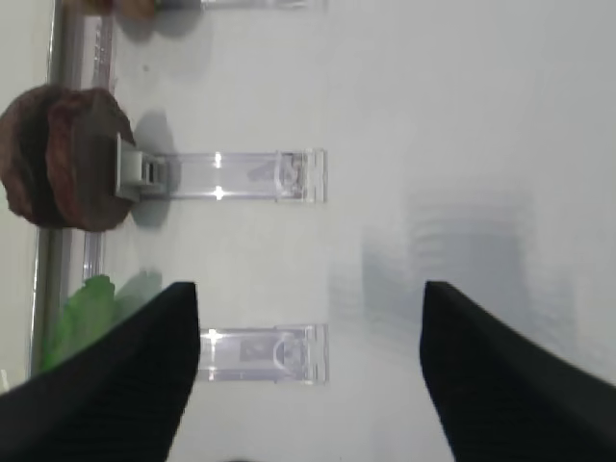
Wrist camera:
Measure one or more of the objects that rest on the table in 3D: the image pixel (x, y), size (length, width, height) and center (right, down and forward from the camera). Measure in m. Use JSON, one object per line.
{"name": "clear plastic rail", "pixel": [288, 176], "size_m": [0.138, 0.038, 0.042], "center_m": [-0.057, -0.041, 0.326]}

